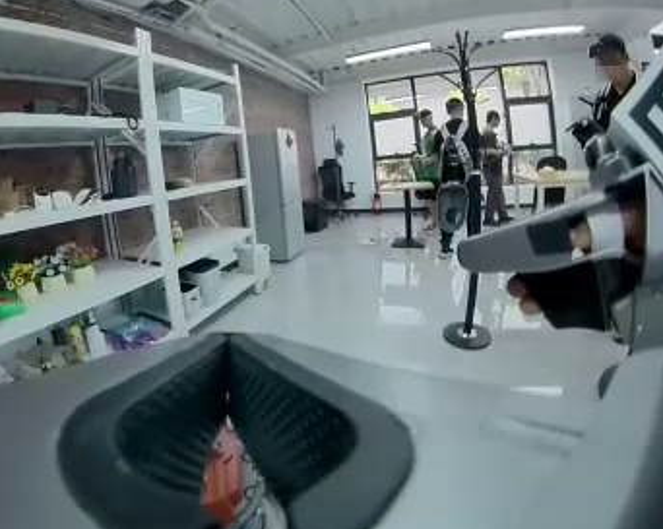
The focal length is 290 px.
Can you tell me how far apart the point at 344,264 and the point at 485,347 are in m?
1.71

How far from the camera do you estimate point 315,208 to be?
14.762 ft

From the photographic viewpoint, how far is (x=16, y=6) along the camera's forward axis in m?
0.59

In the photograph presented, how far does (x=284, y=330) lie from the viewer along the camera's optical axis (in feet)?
6.40

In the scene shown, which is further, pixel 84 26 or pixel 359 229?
pixel 359 229

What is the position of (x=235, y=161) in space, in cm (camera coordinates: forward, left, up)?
(301.5, 103.6, 114.7)

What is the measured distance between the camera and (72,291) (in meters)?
1.01

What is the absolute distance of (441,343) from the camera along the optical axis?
70.49 inches

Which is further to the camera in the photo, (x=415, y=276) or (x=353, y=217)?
(x=353, y=217)

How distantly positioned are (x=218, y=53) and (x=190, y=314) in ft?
9.26

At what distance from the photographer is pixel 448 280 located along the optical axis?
2659 millimetres

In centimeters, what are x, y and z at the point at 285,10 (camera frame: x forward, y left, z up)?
(248.0, 29.8, 275.2)

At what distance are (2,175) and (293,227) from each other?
2.76 m

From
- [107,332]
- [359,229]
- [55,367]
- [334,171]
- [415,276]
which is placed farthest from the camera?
[334,171]

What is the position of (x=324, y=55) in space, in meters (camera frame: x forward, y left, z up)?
(4.035, -0.096, 3.288)

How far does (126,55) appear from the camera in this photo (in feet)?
3.11

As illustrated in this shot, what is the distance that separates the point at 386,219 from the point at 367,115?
2.04m

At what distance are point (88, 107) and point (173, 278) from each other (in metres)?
1.26

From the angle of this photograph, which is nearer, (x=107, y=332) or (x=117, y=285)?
(x=117, y=285)

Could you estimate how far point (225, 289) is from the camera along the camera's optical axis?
2.11m

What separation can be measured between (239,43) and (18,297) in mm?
3092

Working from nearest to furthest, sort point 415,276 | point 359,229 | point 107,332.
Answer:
1. point 107,332
2. point 415,276
3. point 359,229

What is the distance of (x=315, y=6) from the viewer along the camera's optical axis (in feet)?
8.28
